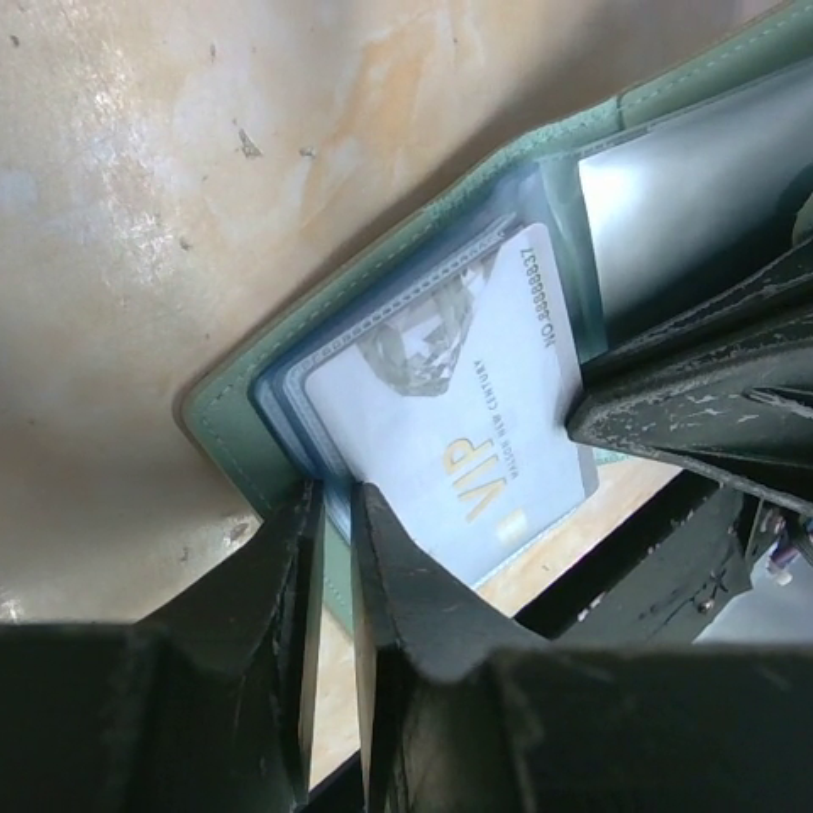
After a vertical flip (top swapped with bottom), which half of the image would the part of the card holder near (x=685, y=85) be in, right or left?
right
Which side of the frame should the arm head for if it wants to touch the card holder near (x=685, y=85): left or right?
right
